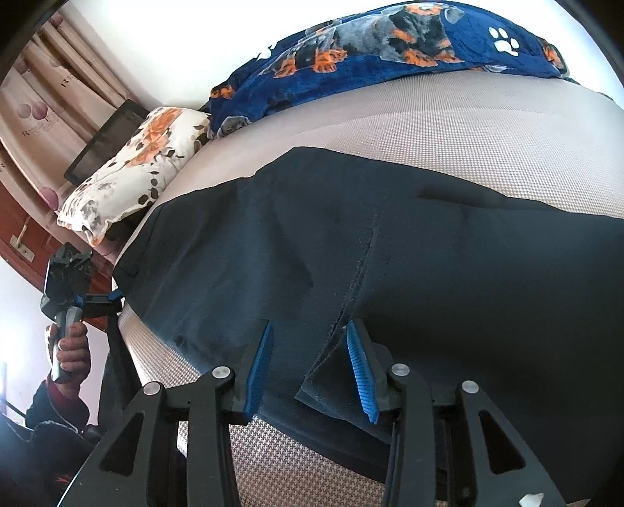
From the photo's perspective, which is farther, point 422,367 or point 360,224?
point 360,224

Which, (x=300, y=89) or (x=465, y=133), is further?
(x=300, y=89)

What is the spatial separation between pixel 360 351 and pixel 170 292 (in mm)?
212

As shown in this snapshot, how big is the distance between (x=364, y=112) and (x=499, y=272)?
11.44 inches

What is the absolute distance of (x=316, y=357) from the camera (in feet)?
0.420

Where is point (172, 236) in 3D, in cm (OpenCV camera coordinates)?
(-17.4, -3.5, 26.6)

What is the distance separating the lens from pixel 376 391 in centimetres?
6.6

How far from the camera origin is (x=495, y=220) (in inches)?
4.14

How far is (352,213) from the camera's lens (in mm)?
168

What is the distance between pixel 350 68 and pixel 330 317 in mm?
436

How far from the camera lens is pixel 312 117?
13.85 inches

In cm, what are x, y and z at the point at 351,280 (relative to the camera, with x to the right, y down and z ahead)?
(2.4, 0.9, 14.3)

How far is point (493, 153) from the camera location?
14.7 centimetres

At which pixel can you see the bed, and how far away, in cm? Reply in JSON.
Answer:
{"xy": [449, 129], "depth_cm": 18.8}

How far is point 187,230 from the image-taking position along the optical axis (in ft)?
0.840

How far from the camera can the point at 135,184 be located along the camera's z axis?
1.679 ft

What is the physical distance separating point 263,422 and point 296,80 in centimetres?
54.5

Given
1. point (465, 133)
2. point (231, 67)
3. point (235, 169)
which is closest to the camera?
point (465, 133)
